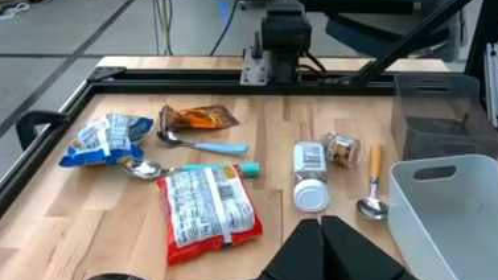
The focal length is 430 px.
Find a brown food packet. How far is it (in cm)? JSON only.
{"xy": [212, 116], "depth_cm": 73.9}
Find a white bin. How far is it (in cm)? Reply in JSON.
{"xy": [478, 254], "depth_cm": 49.1}
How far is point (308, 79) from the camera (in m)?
0.839
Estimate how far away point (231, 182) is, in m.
0.557
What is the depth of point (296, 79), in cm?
82.3
